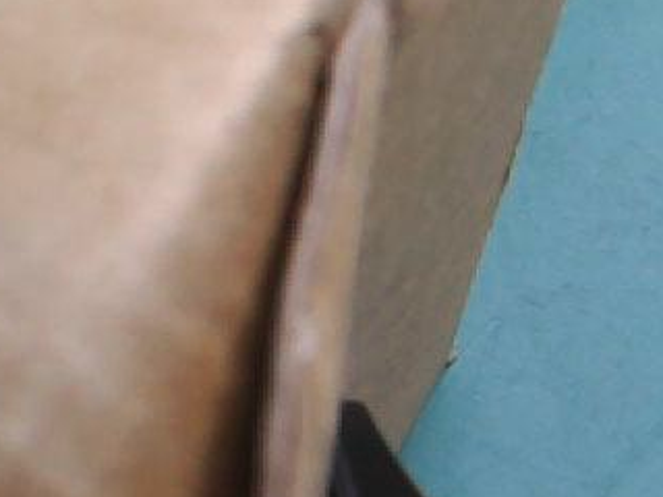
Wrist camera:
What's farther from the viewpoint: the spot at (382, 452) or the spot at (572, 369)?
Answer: the spot at (572, 369)
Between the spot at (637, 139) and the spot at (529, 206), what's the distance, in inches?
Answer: Looks like 1.3 inches.
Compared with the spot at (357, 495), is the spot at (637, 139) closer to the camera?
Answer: no
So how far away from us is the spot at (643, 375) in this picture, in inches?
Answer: Roughly 9.4 inches from the viewpoint.
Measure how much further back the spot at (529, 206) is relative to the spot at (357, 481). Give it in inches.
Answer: The gap is 6.1 inches.
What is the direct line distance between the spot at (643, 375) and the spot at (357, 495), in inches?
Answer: It comes to 6.2 inches.
